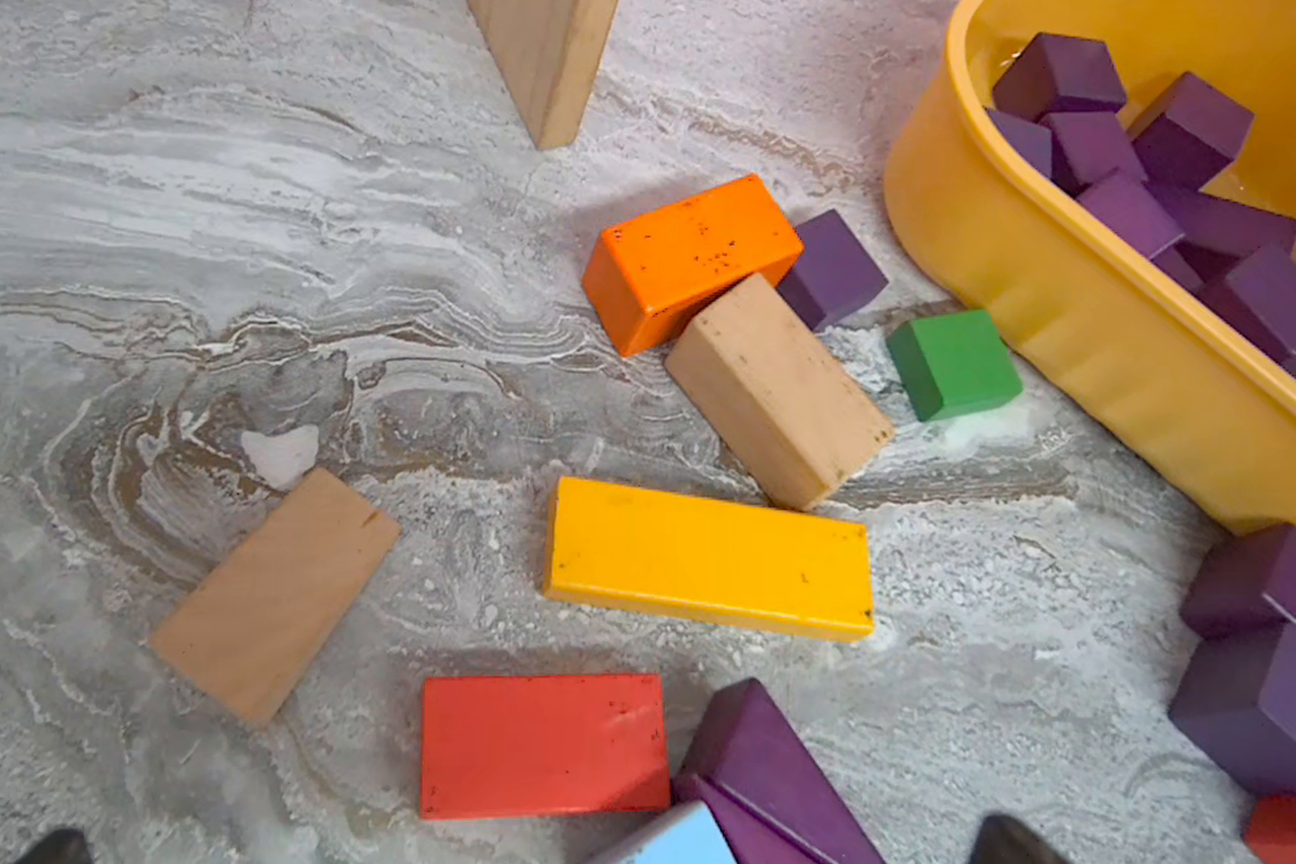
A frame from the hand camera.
Judging from the image, the orange block located at 664,264 is about 6.5 centimeters long.
